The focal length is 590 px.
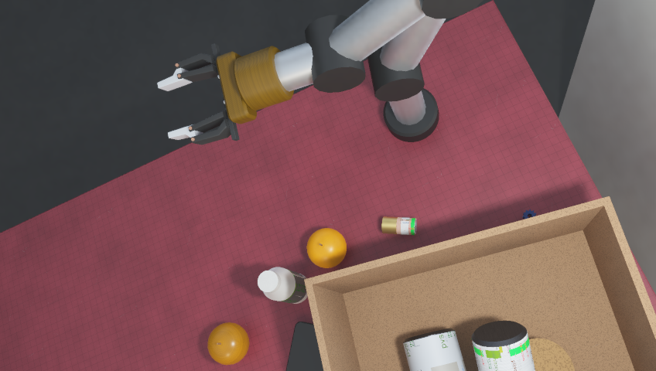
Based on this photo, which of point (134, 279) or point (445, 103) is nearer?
point (445, 103)

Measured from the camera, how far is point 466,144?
0.92m

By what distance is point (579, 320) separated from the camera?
815mm

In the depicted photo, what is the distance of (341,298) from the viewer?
890mm

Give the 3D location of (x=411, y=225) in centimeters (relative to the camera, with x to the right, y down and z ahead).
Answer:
(12.5, 6.0, 88.3)

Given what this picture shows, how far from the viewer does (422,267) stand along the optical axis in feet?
2.74

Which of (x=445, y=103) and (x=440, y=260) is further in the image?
(x=445, y=103)

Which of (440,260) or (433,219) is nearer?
(440,260)

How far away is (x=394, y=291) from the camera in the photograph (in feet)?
2.92

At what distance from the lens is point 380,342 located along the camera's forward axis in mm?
876

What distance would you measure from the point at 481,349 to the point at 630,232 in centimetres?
101.8

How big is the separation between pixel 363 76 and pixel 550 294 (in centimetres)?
41.0

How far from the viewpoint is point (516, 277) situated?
849mm

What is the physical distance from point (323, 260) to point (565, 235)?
0.35m

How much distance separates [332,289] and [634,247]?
106.8 centimetres

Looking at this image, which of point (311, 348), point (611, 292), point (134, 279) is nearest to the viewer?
point (611, 292)

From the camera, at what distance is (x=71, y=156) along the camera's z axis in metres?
2.16

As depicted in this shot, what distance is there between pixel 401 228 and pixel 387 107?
0.630 feet

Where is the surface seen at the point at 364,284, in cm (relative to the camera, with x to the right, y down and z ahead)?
(5.4, 14.6, 86.7)

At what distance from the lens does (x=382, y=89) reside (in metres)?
0.75

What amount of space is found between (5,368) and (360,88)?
0.79 metres

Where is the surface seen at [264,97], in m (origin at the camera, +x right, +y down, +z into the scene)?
(-0.078, -0.109, 0.727)

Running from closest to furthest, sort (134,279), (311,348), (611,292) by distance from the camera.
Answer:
(611,292)
(311,348)
(134,279)
